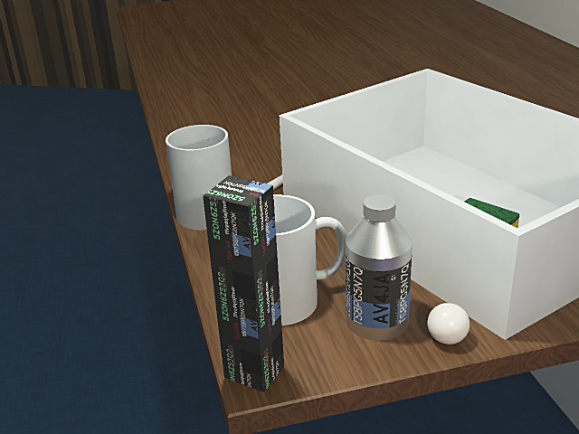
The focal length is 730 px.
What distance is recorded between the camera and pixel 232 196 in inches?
23.10

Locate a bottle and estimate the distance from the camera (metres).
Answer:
(378,272), 0.690 metres

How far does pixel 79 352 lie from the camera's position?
6.646 feet

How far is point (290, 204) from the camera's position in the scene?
2.526 feet

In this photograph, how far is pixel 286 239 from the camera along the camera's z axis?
706mm

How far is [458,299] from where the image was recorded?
763 millimetres

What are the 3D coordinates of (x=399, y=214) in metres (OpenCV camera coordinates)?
(0.119, -0.002, 0.798)

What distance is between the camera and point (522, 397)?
1817 mm

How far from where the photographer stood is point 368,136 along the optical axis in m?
1.034

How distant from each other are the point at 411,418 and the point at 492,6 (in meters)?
1.006

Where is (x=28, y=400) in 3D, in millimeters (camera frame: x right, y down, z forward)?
(-680, 478, 1868)

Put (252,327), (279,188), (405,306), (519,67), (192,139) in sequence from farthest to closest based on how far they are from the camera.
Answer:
(519,67)
(279,188)
(192,139)
(405,306)
(252,327)

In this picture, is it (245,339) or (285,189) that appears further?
(285,189)

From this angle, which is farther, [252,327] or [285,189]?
[285,189]

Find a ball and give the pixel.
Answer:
(448, 324)

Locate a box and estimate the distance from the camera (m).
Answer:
(245,279), 0.614 m

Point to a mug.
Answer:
(196, 169)

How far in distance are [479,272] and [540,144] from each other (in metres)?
0.284

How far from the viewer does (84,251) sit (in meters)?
2.483

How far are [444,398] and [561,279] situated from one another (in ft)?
3.786

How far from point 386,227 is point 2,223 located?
2309 millimetres
